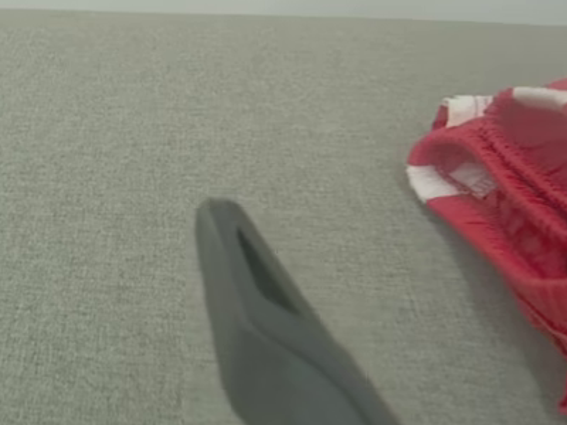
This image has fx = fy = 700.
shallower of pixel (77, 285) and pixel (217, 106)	pixel (77, 285)
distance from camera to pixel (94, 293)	23.8 cm
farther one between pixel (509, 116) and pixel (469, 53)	pixel (469, 53)
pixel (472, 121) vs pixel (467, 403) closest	pixel (467, 403)
